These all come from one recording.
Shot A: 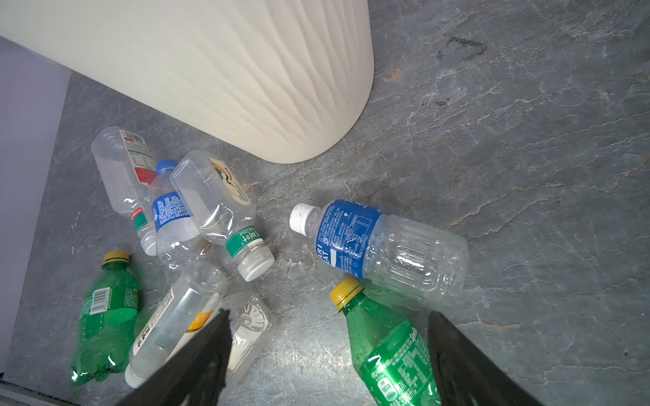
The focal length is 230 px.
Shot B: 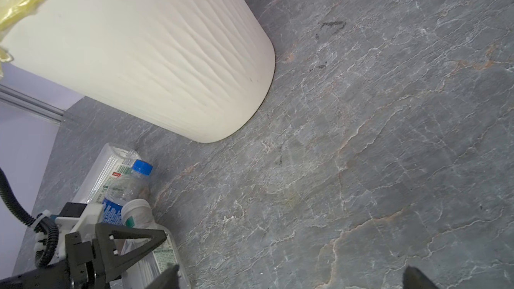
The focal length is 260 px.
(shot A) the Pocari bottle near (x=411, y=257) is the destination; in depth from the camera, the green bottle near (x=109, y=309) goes closer
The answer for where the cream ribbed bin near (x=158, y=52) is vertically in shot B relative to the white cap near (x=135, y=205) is up.
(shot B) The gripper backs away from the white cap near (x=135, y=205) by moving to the right.
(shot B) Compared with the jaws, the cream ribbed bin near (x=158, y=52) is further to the left in the image.
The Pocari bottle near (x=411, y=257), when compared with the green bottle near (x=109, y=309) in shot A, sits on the right.
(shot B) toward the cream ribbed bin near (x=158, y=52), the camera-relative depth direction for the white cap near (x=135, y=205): closer
